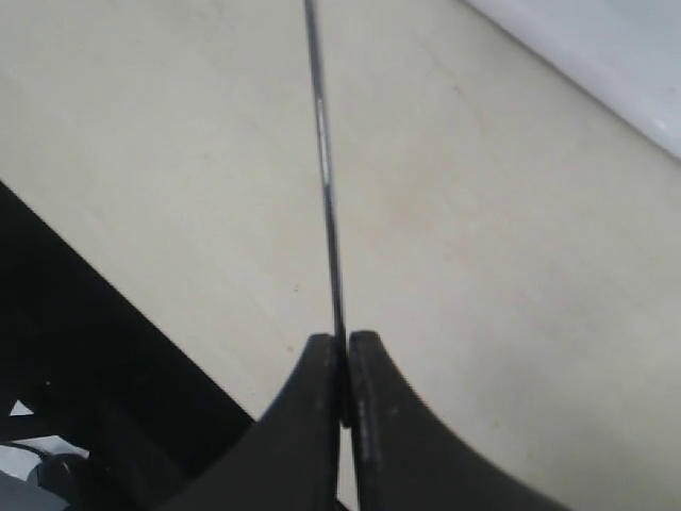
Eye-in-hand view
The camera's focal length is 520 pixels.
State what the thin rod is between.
The thin rod is between the two dark fingers of the gripper.
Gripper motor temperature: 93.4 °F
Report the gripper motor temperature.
The gripper motor temperature is 93.4 °F.
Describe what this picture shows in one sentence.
A dark gripper holds a thin, dark metallic rod over a pale, slightly stained surface, with part of a smooth white object at the upper right and a dark area at the lower left.
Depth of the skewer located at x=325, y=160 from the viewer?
I'd say 176 millimeters.
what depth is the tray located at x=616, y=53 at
It's 137 millimeters away.
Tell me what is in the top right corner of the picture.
It is part of a smooth white object with a straight edge, possibly a tray.
